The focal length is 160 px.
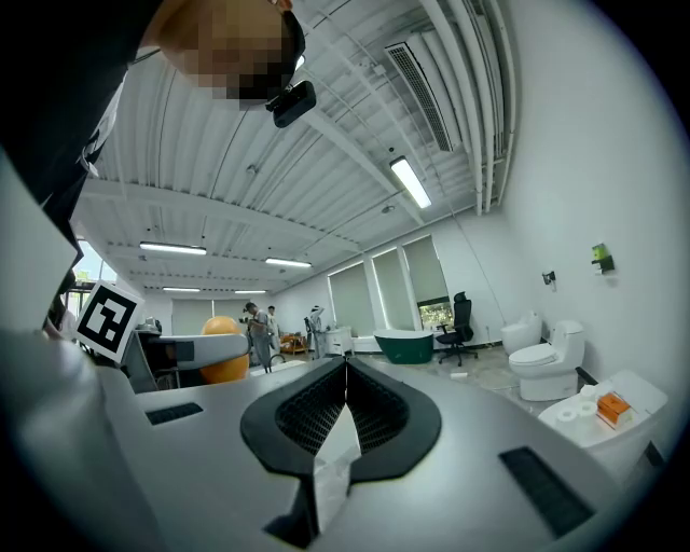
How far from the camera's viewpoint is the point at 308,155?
4.984ft

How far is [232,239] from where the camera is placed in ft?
9.012

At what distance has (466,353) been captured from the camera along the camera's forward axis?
7.782 feet

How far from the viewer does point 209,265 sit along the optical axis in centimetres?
349.5

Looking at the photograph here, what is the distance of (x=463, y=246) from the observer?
2778mm

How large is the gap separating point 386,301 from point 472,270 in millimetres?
2041

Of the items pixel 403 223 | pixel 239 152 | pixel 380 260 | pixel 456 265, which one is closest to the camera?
pixel 239 152

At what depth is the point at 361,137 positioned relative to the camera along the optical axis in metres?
1.393

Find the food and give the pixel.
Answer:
(224,364)

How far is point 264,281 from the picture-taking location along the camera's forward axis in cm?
557.9

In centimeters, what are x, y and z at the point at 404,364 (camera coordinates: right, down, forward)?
(110.3, 165.6, 275.4)

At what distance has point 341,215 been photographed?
2.776 metres

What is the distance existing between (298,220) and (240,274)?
317.0 centimetres

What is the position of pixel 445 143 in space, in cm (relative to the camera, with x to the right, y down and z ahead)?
(104.2, -139.5, 126.1)

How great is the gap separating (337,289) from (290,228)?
270.6 cm

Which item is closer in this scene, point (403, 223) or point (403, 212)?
point (403, 212)

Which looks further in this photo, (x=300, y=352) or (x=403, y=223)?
(x=300, y=352)

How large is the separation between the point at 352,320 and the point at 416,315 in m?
1.847
